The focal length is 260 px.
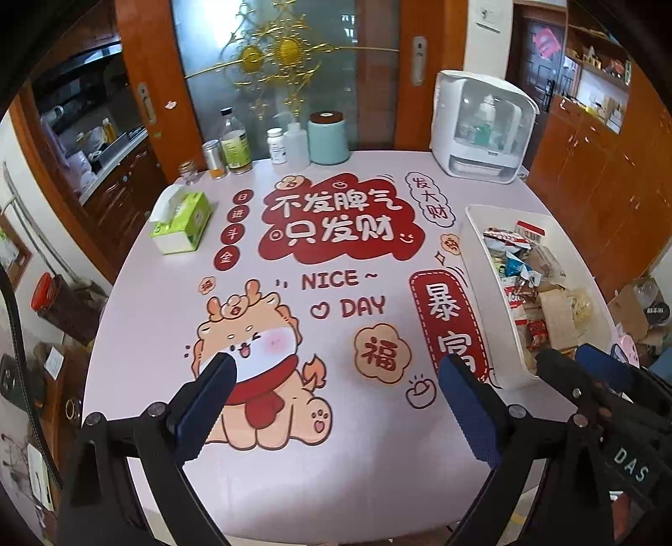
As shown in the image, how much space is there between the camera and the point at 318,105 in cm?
61.7

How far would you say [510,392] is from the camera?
293 mm

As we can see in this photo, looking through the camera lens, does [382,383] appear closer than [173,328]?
Yes

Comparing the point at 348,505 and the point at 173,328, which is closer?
the point at 348,505

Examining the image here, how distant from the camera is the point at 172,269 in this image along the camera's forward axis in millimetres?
454

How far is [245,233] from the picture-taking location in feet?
1.647

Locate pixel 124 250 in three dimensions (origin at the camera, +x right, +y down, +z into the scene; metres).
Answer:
(-1.231, -0.203, 1.135)

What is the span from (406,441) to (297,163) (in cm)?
66.4

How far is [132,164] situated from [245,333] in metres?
1.643

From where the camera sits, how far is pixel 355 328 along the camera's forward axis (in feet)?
1.219

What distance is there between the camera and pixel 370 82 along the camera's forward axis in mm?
565

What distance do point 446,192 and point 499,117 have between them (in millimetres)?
279

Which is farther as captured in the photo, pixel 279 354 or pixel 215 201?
pixel 215 201

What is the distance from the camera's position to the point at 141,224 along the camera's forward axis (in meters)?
1.285

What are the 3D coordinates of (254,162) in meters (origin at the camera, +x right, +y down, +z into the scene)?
(-0.241, -0.371, 0.694)

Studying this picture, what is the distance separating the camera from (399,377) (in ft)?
1.068

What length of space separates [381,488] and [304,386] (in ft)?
0.563
